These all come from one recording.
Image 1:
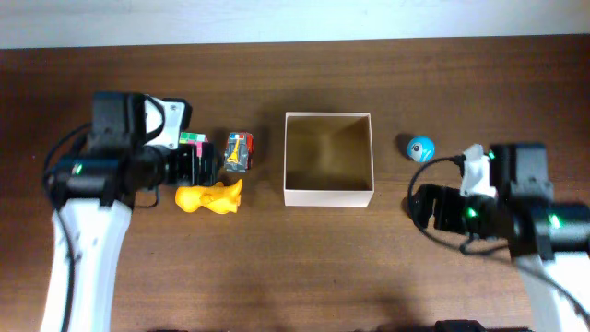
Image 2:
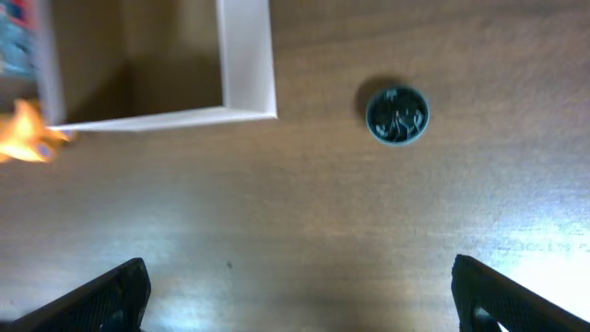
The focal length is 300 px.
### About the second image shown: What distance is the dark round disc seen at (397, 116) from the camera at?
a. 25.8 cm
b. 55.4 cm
a

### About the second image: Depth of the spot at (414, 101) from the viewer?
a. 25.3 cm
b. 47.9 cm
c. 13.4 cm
a

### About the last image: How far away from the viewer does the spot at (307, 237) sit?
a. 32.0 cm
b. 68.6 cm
a

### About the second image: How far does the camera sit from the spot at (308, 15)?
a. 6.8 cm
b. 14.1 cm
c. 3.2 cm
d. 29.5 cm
d

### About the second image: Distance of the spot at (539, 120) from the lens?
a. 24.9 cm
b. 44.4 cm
a

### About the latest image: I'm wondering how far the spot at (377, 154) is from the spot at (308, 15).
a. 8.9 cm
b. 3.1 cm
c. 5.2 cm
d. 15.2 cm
d

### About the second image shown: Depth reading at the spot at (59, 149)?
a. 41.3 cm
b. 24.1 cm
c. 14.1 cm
a

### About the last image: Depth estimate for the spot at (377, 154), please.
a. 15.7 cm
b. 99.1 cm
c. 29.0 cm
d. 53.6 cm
c

